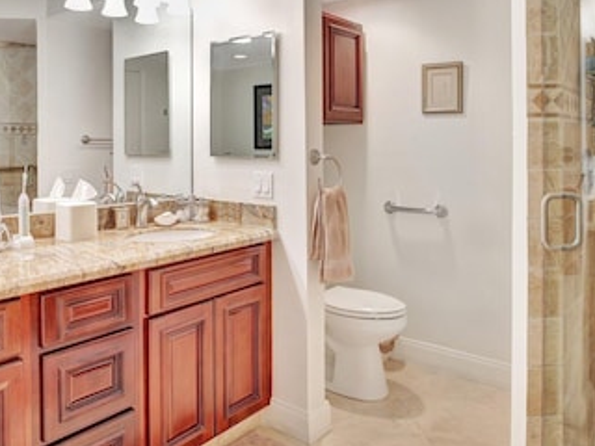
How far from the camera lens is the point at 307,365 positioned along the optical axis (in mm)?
2354

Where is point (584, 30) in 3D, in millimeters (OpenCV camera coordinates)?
(959, -656, 1734)

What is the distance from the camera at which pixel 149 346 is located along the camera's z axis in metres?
1.86

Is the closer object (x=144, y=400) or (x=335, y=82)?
(x=144, y=400)

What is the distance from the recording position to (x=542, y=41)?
64.0 inches

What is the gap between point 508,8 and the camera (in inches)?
105

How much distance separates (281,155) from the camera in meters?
2.31

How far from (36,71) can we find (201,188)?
97cm

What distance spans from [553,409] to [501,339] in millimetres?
1188

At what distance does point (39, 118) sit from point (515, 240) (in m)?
1.89

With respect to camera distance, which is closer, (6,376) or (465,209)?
(6,376)

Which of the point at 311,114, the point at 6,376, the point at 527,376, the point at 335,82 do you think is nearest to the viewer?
the point at 6,376

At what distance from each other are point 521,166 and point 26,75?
1902mm

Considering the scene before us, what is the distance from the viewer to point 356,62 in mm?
2975

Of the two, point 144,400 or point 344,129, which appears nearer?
point 144,400

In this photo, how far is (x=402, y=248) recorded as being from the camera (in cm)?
320

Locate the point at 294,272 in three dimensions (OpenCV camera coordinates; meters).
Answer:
(-0.02, 0.21, 2.35)

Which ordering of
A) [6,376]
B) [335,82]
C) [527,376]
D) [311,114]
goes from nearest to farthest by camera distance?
[6,376]
[527,376]
[311,114]
[335,82]

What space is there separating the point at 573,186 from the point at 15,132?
207 cm

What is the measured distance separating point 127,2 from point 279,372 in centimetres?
191

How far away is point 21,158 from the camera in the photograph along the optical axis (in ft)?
6.58

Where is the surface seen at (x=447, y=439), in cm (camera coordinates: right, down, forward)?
(64, 94, 244)

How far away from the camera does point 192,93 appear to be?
2587 mm
